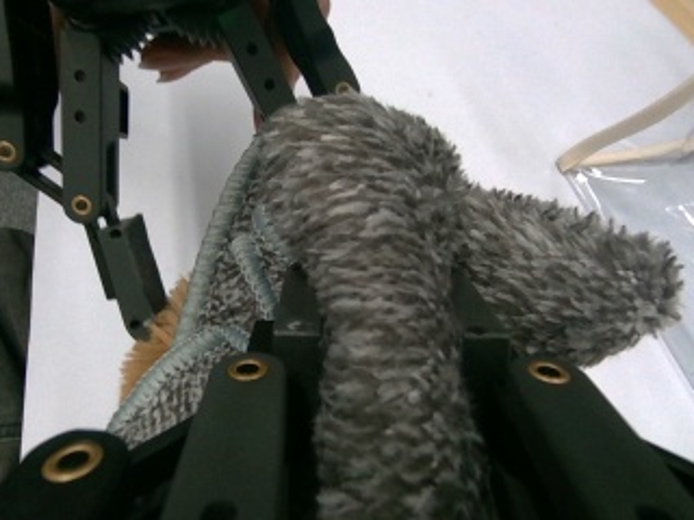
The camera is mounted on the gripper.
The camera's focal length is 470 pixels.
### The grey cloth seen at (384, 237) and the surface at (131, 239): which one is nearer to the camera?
In the comparison between the grey cloth seen at (384, 237) and the surface at (131, 239), the closer to the camera is the grey cloth seen at (384, 237).

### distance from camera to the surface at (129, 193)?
The camera is separated from the surface at (129, 193) by 0.261 meters.

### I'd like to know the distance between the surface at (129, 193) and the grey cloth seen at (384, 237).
The Euclidean distance from the surface at (129, 193) to the grey cloth seen at (384, 237) measures 0.225 meters.

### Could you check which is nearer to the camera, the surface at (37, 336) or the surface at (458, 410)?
For the surface at (37, 336) versus the surface at (458, 410), closer to the camera is the surface at (458, 410).

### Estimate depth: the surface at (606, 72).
In camera coordinates, the surface at (606, 72) has a depth of 0.378 meters.

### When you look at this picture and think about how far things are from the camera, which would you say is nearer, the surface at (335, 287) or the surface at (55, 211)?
Of the surface at (55, 211) and the surface at (335, 287), the one nearer the lens is the surface at (335, 287).

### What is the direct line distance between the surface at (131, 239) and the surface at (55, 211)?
The distance from the surface at (131, 239) to the surface at (55, 211) is 0.156 meters.

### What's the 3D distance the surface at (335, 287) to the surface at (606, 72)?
The distance from the surface at (335, 287) to the surface at (606, 72) is 0.393 meters.

